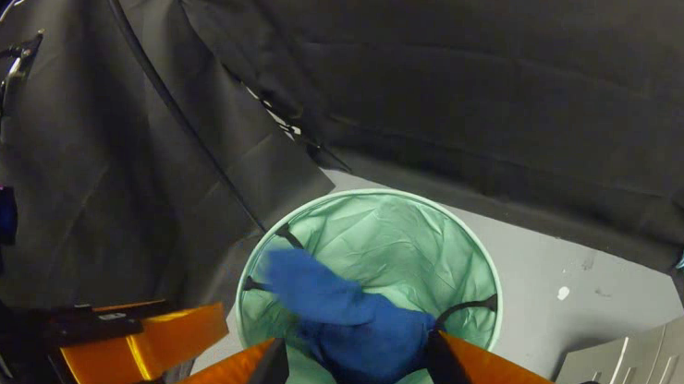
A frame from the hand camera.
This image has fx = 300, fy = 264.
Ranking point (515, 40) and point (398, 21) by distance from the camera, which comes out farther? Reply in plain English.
Point (398, 21) is the more distant one.

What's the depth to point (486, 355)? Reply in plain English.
I'd say 112 millimeters.

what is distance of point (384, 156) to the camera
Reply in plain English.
It's 991 millimeters away.

